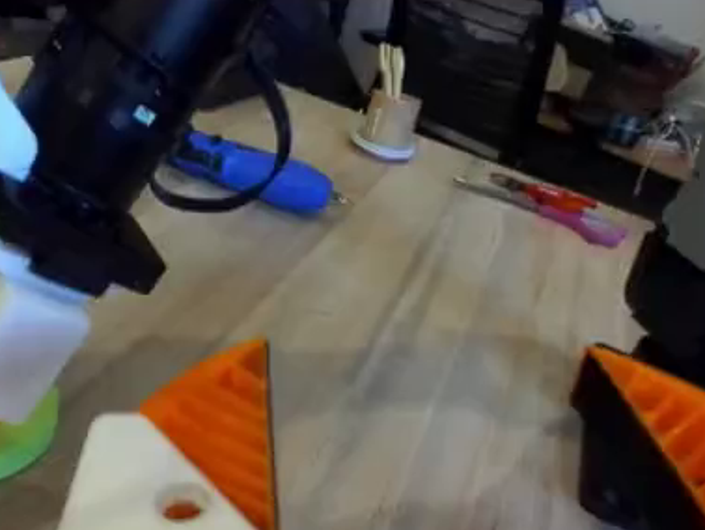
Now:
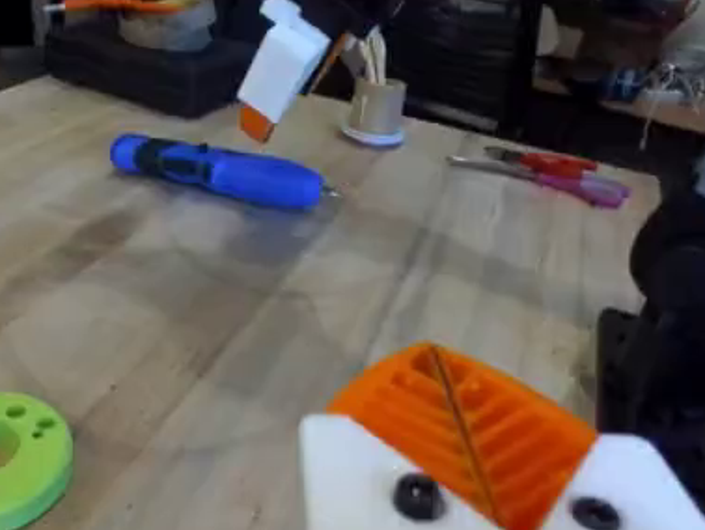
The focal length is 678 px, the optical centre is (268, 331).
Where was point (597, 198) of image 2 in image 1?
[595, 236]
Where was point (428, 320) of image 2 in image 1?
[423, 334]
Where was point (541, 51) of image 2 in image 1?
[550, 87]
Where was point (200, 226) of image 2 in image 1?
[205, 217]
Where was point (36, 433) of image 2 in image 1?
hidden
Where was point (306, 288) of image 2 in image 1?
[306, 290]
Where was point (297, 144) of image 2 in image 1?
[309, 147]
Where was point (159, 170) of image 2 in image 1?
[170, 157]
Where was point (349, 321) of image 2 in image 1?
[347, 327]
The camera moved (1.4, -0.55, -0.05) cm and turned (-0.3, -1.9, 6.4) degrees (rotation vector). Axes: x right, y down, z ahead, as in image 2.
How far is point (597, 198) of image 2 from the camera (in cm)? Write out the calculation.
Same point in image 1: (595, 236)
Lens distortion: small
Without the rotation = (595, 236) rotated by (0.3, 1.9, -6.4) degrees = (610, 193)
Parallax in x = 610 − 597 = 13 px
Pixels from centre = 610 − 268 = 342 px
Depth = (focal length × move right − pixels from centre × move ahead) / parallax = (678 × 1.4 − 342 × (-0.05)) / 13 = (949.2 − (-17.1)) / 13 = 966.3 / 13 = 74.3 cm
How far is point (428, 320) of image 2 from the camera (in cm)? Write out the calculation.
Same point in image 1: (423, 334)
Lens distortion: small
Without the rotation = (423, 334) rotated by (0.3, 1.9, -6.4) degrees = (446, 312)
Parallax in x = 446 − 428 = 18 px
Pixels from centre = 446 − 268 = 178 px
Depth = (focal length × move right − pixels from centre × move ahead) / parallax = (678 × 1.4 − 178 × (-0.05)) / 18 = (949.2 − (-8.9)) / 18 = 958.1 / 18 = 53.2 cm
